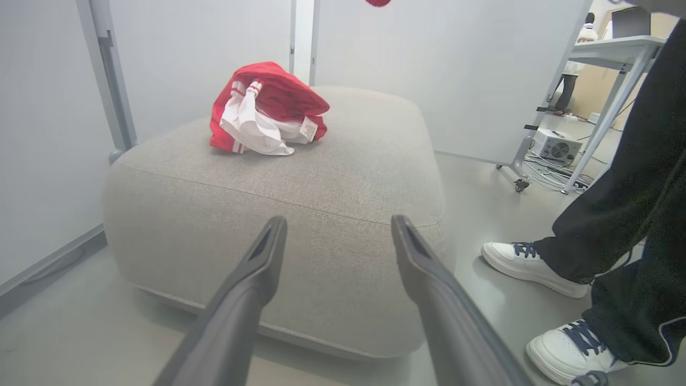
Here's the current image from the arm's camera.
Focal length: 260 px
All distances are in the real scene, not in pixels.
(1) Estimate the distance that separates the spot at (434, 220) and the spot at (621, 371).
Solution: approximately 578 mm
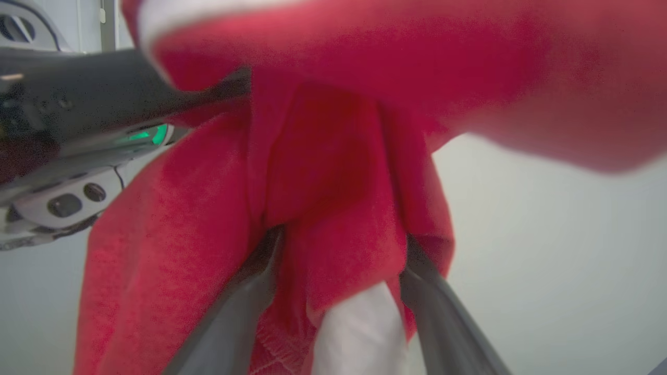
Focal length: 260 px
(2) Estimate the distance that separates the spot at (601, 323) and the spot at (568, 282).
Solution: approximately 102 mm
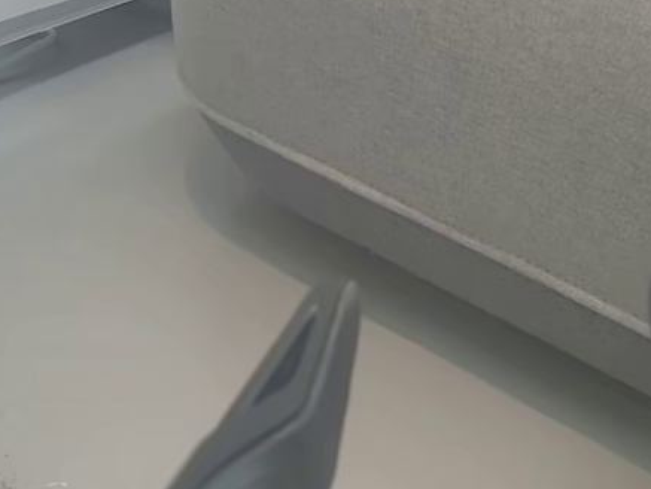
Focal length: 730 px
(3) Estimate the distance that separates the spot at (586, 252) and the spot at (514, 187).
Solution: approximately 52 mm
